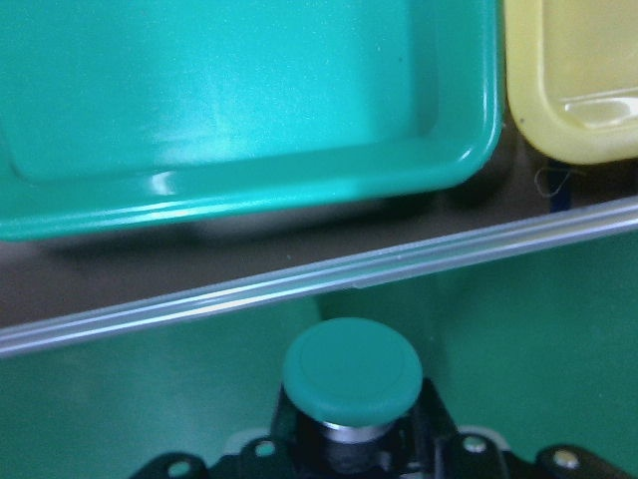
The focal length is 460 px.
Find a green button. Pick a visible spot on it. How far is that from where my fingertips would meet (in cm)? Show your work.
Where the fingertips would meet: pixel (355, 406), depth ≈ 16.0 cm
Green button: pixel (353, 373), depth ≈ 13.6 cm
Ahead = object depth − fingertip depth = 13.6 − 16.0 = -2.4 cm
Right of the fingertips ≈ -0.2 cm
Down from the fingertips ≈ -1.8 cm
Total distance = √(ahead² + right² + down²) = √((-2.4)² + (-0.2)² + (-1.8)²) = 3.0 cm
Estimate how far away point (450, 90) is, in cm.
20.4
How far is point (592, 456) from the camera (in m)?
0.105
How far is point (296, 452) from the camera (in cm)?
12.9
